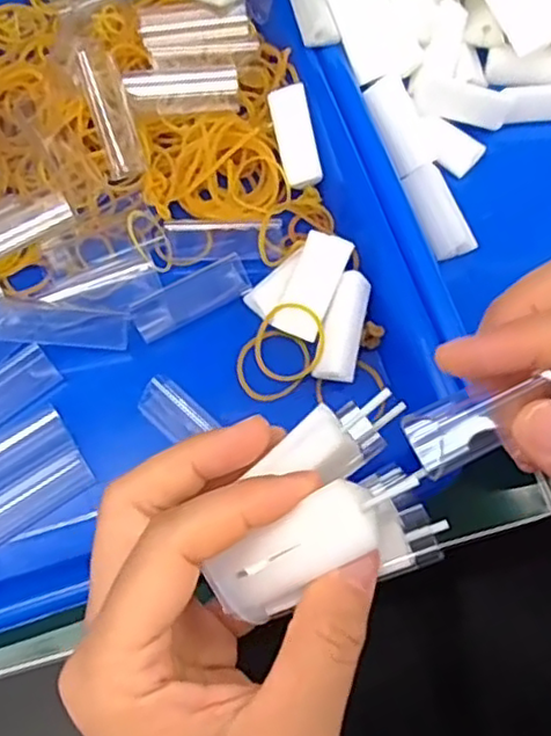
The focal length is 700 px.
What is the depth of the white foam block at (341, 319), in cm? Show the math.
Edge pixels: (354, 270), (332, 381)
Physical size ≈ 4.9 cm
Size in pixels = sqrt((354 - 332)^2 + (381 - 270)^2) = 113 px
Depth = focal length * physical size / size in pixels = 700 * 4.9 / 113 = 30.4 cm
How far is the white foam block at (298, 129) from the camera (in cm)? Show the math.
Edge pixels: (283, 87), (307, 187)
Physical size ≈ 4.8 cm
Size in pixels = sqrt((307 - 283)^2 + (187 - 87)^2) = 103 px
Depth = focal length * physical size / size in pixels = 700 * 4.8 / 103 = 32.6 cm
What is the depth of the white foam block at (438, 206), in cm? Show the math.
Edge pixels: (417, 168), (459, 256)
Physical size ≈ 4.6 cm
Size in pixels = sqrt((459 - 417)^2 + (256 - 168)^2) = 98 px
Depth = focal length * physical size / size in pixels = 700 * 4.6 / 98 = 32.9 cm
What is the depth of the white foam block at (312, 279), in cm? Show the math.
Edge pixels: (334, 235), (291, 336)
Physical size ≈ 4.6 cm
Size in pixels = sqrt((334 - 291)^2 + (336 - 235)^2) = 110 px
Depth = focal length * physical size / size in pixels = 700 * 4.6 / 110 = 29.3 cm
